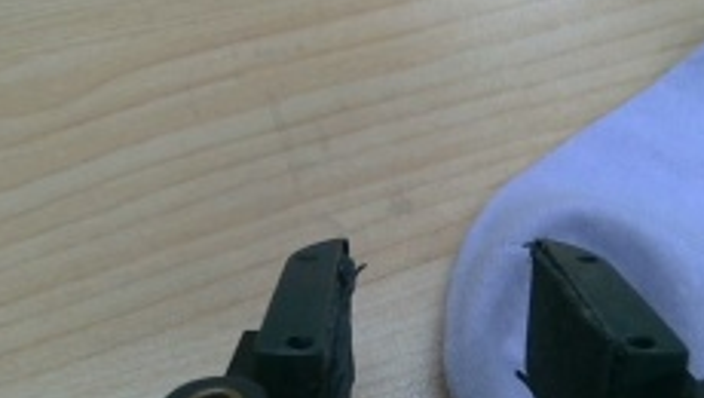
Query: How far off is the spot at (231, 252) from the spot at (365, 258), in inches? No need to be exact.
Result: It comes to 1 in.
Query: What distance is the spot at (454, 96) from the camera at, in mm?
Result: Roughly 168 mm.
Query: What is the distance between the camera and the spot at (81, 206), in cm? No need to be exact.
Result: Looks like 15 cm.
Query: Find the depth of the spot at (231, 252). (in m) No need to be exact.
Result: Close to 0.15 m.
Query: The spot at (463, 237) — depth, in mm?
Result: 147 mm or so.
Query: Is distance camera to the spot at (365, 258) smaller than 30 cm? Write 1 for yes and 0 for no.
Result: 1
